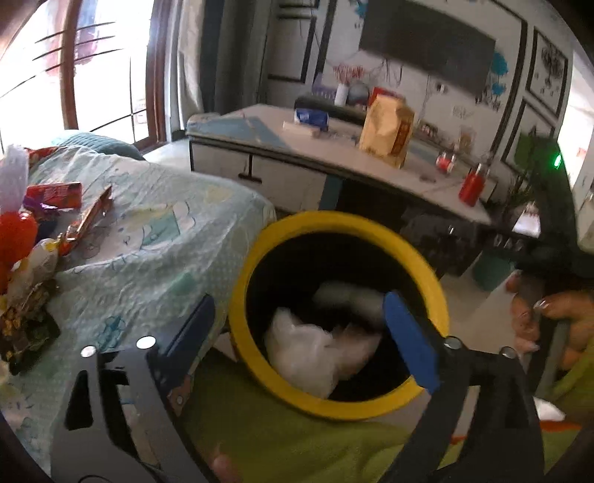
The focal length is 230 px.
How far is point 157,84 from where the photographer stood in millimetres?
1360

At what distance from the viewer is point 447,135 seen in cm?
170.3

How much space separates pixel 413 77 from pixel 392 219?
5.786 feet

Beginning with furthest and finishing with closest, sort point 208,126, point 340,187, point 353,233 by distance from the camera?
point 208,126 → point 340,187 → point 353,233

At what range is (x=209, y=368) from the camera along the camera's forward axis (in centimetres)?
17.1

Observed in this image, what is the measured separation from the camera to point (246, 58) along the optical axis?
1.658 metres

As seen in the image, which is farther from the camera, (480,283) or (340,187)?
(480,283)

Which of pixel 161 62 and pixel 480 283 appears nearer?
pixel 480 283

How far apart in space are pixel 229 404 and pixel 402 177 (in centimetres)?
82.3

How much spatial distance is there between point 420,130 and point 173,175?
6.813 feet

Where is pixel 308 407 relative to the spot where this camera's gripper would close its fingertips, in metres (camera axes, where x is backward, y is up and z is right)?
(-0.024, -0.110, 0.010)

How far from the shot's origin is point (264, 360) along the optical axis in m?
0.179

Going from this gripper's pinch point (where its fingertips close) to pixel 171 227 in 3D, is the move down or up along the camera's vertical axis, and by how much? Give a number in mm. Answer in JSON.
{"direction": "up", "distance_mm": 43}

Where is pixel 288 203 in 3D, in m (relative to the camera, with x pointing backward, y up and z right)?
(-0.888, 0.128, -0.036)

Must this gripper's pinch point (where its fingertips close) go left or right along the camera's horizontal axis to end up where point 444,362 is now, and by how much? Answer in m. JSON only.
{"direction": "right", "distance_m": 0.051}

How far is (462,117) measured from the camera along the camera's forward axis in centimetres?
151.9

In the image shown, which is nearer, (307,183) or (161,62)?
(307,183)

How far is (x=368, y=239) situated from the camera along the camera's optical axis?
1.078ft

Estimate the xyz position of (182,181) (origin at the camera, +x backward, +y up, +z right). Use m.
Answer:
(-0.265, 0.072, -0.150)

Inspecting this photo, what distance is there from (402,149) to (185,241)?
2.691 feet

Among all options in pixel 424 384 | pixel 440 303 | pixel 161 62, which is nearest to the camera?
pixel 424 384

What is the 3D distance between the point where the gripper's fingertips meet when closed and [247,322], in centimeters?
10.4

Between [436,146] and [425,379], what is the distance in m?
2.052

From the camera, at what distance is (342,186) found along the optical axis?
749 millimetres

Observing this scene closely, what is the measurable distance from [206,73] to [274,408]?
220.4cm

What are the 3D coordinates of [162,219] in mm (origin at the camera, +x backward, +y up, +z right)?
(-210, 18, -141)

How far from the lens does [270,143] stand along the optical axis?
77.0 centimetres
